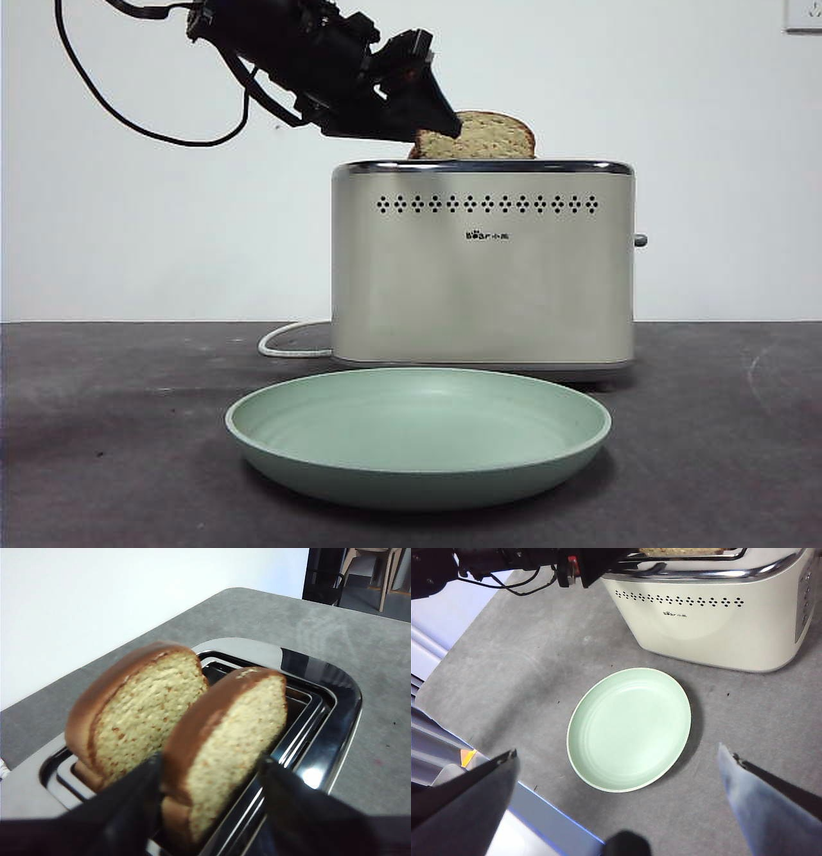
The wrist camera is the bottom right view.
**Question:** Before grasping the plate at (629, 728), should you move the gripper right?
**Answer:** Yes.

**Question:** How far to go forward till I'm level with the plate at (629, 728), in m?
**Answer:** 0.280 m.

